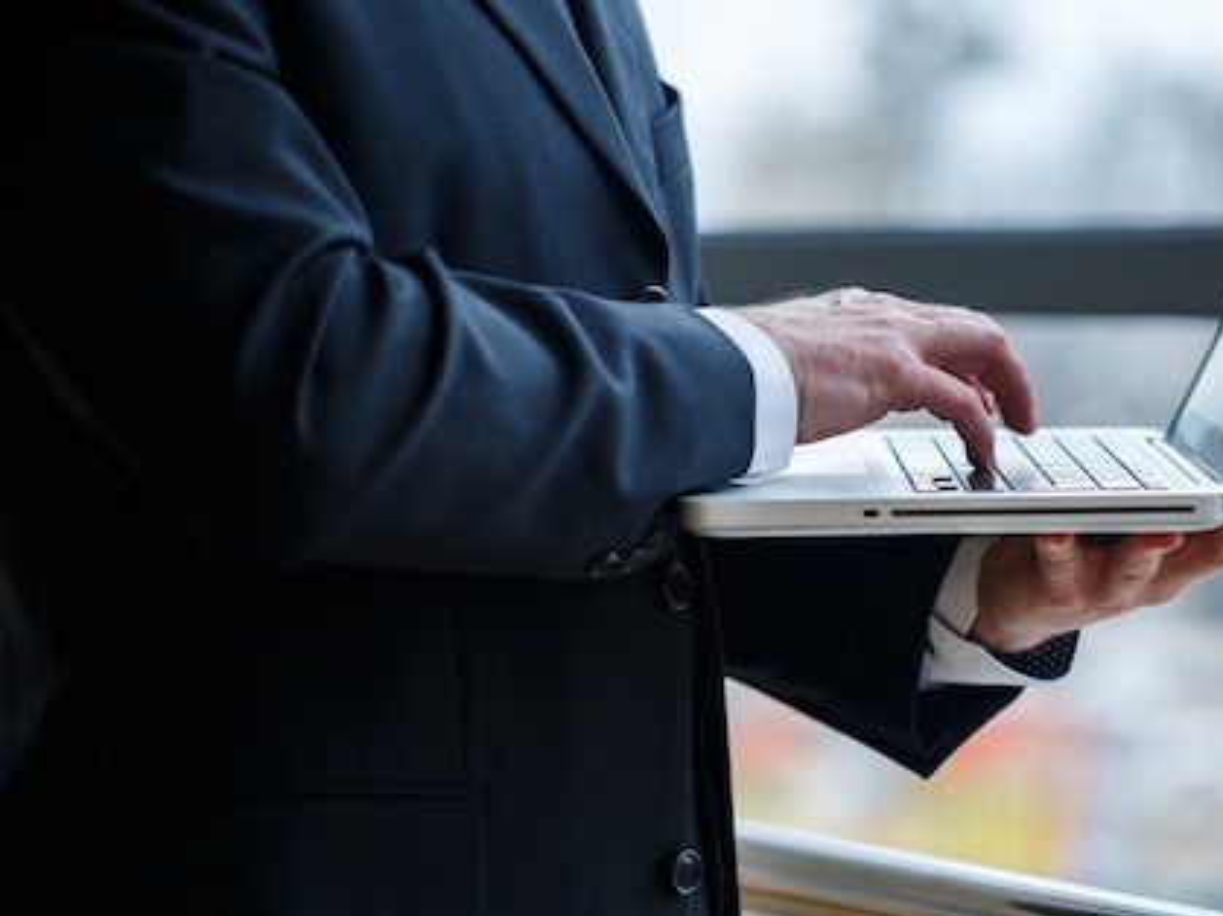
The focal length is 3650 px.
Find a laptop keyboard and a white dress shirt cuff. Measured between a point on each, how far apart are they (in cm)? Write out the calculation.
Laptop keyboard: pixel (1028, 462), depth ≈ 155.2 cm
White dress shirt cuff: pixel (766, 389), depth ≈ 144.1 cm
Offset in the image plane ≈ 11.0 cm
Depth offset = 155.2 − 144.1 = 11.1 cm
Distance = √(offset in the image plane² + depth offset²) = √(11.0² + 11.1²) = 15.6 cm
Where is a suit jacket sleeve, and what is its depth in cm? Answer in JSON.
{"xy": [845, 637], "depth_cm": 165.5}
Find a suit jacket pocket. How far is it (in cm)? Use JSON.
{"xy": [328, 862], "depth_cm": 143.1}
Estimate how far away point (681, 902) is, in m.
1.52
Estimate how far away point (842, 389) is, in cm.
146.2
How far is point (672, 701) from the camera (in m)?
1.52
